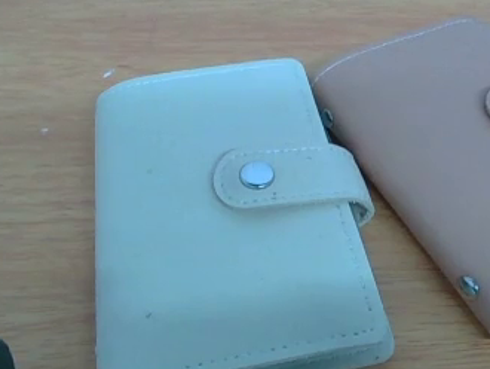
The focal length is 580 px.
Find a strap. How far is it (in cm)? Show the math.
Pixel: (319, 173)
Endpoints: (216, 167), (365, 187)
Size in pixels = sqrt((365 - 216)^2 + (187 - 167)^2) = 150 px
Physical size: about 4.4 cm
Depth = focal length * physical size / size in pixels = 580 * 4.4 / 150 = 17.0 cm
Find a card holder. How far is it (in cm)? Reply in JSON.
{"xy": [236, 284], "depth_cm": 15.1}
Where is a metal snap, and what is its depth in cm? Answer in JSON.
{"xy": [256, 173], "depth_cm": 16.9}
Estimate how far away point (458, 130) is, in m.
0.185
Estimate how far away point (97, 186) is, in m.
0.176
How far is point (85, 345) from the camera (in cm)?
16.0
